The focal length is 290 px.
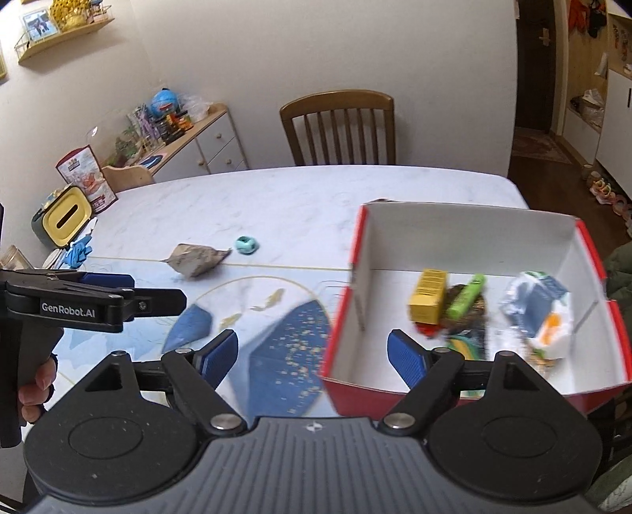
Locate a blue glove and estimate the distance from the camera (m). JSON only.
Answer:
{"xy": [79, 251], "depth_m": 0.600}

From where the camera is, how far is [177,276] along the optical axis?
481mm

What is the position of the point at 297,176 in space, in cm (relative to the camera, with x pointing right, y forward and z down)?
(-3.5, 62.9, -19.1)

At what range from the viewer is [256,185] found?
64.1 cm

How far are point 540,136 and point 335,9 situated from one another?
2.456 m

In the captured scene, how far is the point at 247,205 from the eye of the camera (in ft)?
1.931

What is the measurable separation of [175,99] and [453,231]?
1364 mm

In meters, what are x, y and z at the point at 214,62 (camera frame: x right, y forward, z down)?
(-0.443, 1.047, -0.899)

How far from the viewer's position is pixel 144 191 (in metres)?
0.793

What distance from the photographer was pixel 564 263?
11.15 inches

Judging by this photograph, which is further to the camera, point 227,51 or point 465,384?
point 227,51

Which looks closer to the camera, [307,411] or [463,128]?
[307,411]

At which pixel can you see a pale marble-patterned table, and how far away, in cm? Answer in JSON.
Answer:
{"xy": [300, 197], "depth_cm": 56.7}

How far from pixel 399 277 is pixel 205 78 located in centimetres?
129.5

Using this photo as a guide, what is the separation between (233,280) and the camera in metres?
0.444

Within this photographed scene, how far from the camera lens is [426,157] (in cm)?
120.5

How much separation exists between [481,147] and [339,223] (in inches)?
40.48

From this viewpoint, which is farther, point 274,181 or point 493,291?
point 274,181

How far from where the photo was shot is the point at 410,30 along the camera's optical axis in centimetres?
81.3
